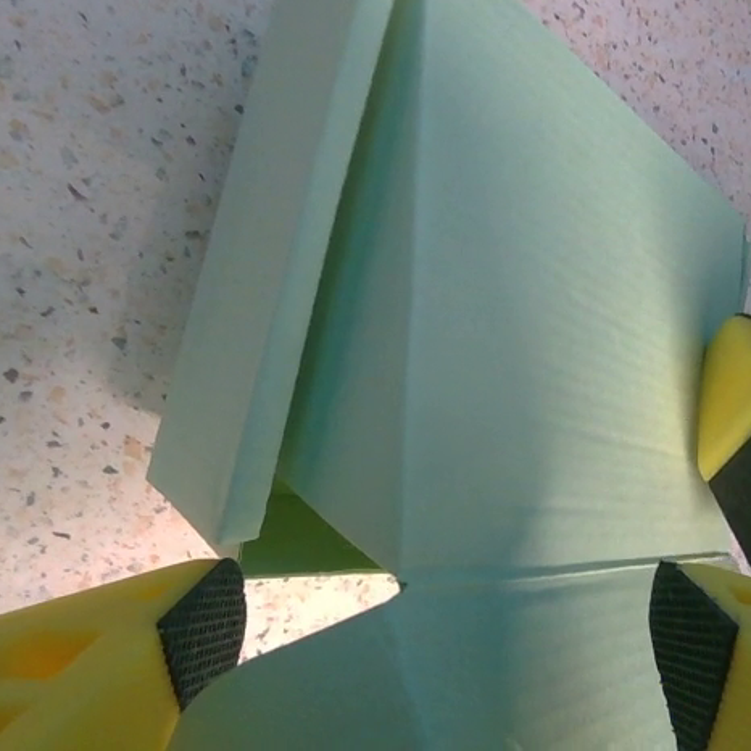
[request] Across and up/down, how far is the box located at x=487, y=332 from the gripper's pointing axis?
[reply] 6 millimeters right, 29 millimeters up.
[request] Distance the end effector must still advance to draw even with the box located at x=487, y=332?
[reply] 29 millimeters.
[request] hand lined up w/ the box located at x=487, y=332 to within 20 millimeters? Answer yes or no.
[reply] No.
